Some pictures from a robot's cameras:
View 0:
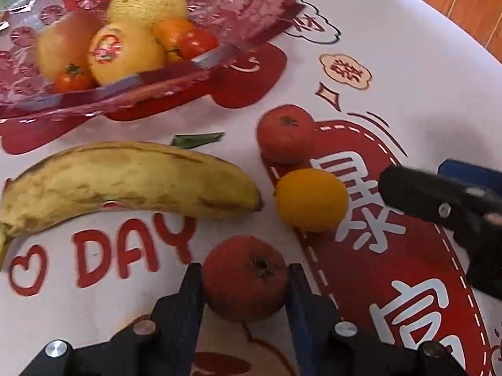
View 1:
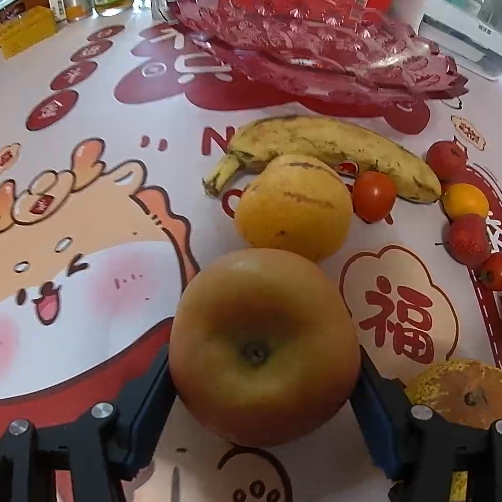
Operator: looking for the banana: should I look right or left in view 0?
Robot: left
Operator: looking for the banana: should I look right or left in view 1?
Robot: right
